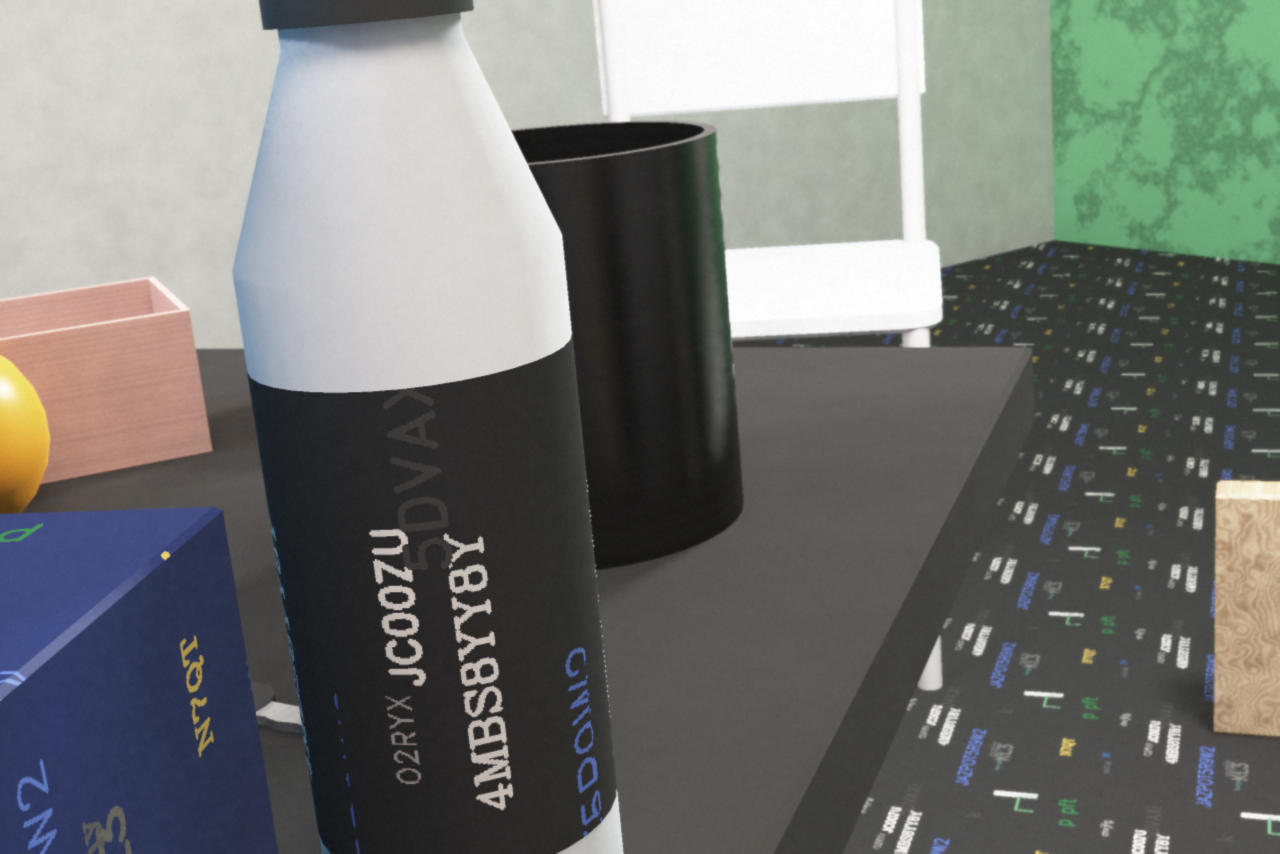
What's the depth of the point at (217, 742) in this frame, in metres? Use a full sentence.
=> The point at (217, 742) appears at a camera distance of 0.204 m.
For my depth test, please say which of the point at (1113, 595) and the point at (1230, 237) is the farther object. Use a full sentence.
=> Given the point at (1113, 595) and the point at (1230, 237), the farther one from the lens is the point at (1230, 237).
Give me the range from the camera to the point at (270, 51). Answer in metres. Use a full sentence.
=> Along the camera's viewing axis, the point at (270, 51) is 3.193 m out.
